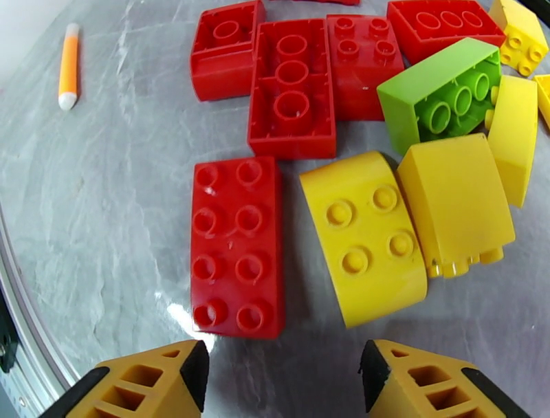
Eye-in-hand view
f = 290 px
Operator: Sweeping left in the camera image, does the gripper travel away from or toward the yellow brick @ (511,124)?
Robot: away from
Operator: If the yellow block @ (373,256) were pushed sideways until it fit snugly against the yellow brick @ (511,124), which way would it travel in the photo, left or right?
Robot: right
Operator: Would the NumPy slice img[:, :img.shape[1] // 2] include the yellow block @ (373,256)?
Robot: no
